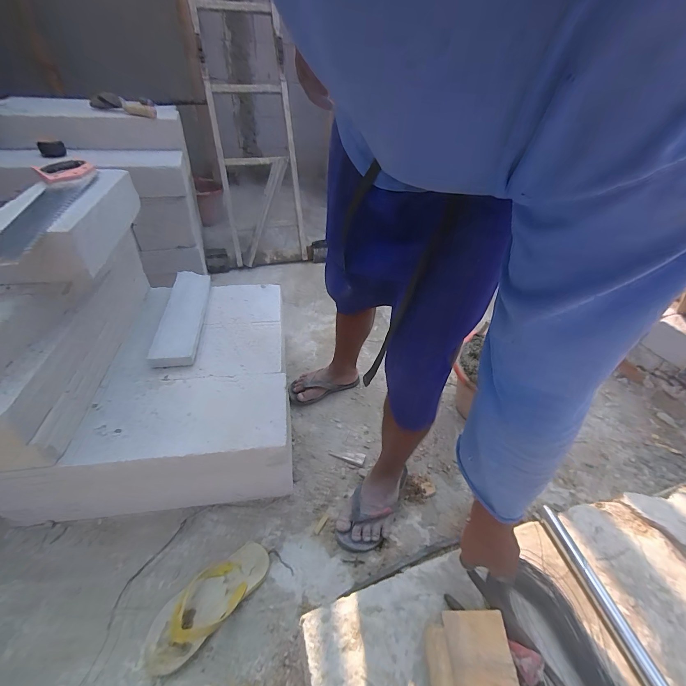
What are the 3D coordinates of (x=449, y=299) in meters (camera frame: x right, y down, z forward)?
(0.145, -0.059, 0.449)

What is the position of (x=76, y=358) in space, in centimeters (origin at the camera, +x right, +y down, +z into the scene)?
(-54.3, 3.1, 66.9)

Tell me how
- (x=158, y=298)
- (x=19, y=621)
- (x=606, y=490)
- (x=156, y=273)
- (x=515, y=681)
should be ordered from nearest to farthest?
(x=515, y=681) < (x=19, y=621) < (x=606, y=490) < (x=158, y=298) < (x=156, y=273)

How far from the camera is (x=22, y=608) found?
0.621m

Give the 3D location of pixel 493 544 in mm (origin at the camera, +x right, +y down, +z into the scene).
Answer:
(201, 269, 439)

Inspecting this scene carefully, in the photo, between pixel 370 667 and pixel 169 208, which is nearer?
pixel 370 667

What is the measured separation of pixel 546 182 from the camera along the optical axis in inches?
5.98

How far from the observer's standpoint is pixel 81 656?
57.0cm

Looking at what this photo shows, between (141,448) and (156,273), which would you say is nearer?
(141,448)

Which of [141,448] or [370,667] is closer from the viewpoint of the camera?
[370,667]

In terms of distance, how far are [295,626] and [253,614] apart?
3.27 inches

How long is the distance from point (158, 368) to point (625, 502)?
102.5 cm

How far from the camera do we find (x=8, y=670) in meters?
0.557

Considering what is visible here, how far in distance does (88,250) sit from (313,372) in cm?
63.6

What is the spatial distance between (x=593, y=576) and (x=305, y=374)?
0.790 m

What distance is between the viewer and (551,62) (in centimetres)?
12.4

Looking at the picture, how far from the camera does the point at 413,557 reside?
705mm

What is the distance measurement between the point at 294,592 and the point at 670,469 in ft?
3.301

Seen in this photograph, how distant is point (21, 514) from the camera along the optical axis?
687mm

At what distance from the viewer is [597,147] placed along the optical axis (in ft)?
0.419

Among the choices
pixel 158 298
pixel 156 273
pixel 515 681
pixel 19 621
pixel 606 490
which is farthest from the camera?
pixel 156 273

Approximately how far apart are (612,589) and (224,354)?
2.833ft

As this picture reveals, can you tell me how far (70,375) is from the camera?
0.643m
